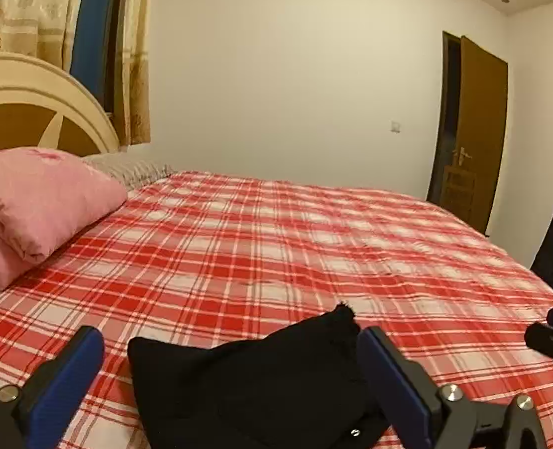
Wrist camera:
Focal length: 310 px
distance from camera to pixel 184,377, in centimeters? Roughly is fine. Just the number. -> 27
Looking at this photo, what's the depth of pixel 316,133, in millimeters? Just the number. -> 2290
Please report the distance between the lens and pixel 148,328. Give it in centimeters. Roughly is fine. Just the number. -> 37
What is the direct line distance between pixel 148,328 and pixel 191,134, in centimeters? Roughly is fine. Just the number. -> 208
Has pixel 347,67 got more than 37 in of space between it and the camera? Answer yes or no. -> yes
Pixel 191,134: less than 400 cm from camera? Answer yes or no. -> yes
